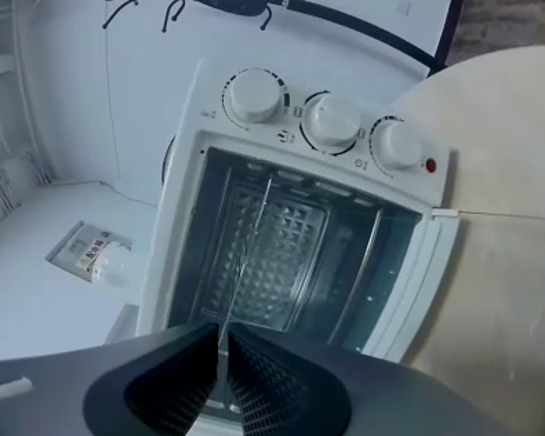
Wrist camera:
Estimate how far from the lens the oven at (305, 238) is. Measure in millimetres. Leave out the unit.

427

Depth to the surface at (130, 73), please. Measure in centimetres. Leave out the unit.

101.1

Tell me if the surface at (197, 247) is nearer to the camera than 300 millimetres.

yes

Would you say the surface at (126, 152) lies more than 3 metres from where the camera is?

no

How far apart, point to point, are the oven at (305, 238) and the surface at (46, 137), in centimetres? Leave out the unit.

237.8

